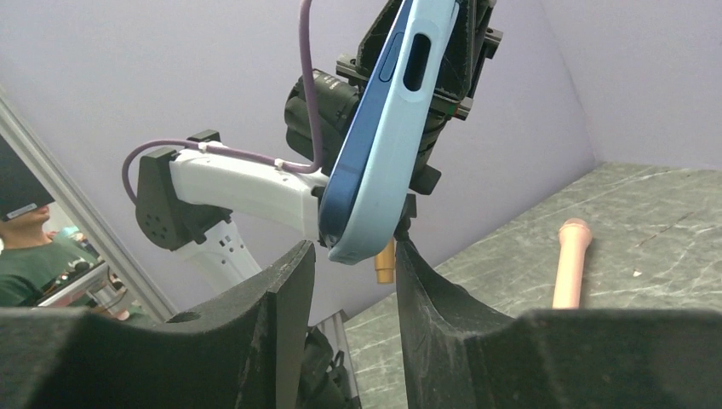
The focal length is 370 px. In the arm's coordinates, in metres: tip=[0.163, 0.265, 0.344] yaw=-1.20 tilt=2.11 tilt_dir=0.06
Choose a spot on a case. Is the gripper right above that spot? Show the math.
Case: at (387, 145)
Going straight down, the gripper lands: below the picture
Error right in the picture ~ 0.031 m
Error up in the picture ~ -0.037 m (measured in the arm's xy plane; from this camera angle, the point appears above the landing spot)
Picture right, in the arm's axes = (cos(yaw), sin(yaw)) = (cos(-1.20), sin(-1.20)) = (0.362, -0.932)
Picture up, in the arm's axes = (-sin(yaw), cos(yaw)) = (0.932, 0.362)
Move = error right * picture right + error up * picture up = 0.031 * (0.362, -0.932) + (-0.037) * (0.932, 0.362) = (-0.023, -0.042) m
New position = tip + move = (0.163, 0.265) + (-0.023, -0.042) = (0.140, 0.223) m
Length of the move = sqrt((-0.023)**2 + (-0.042)**2) = 0.048 m
Lined up (within 0.02 m)? 0.048 >= 0.02, so no
